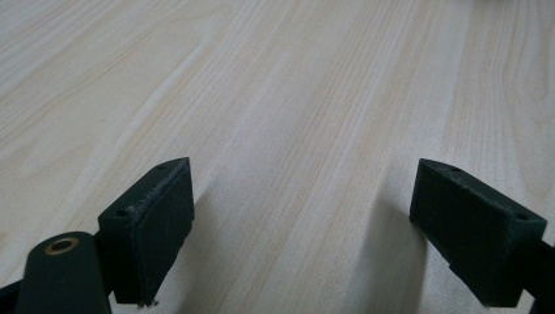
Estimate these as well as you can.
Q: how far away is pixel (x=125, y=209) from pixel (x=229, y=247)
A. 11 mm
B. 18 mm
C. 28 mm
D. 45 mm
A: D.
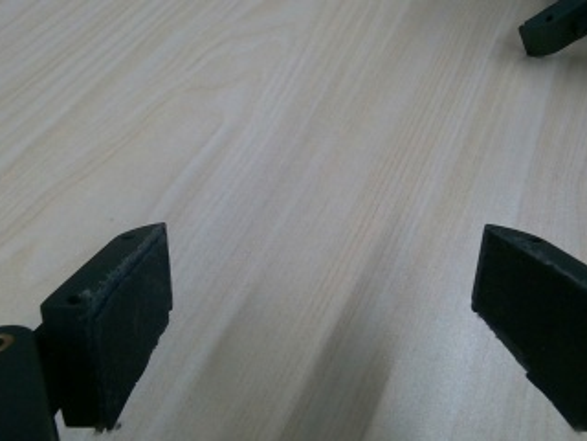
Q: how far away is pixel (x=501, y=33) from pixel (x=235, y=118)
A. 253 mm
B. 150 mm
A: B.
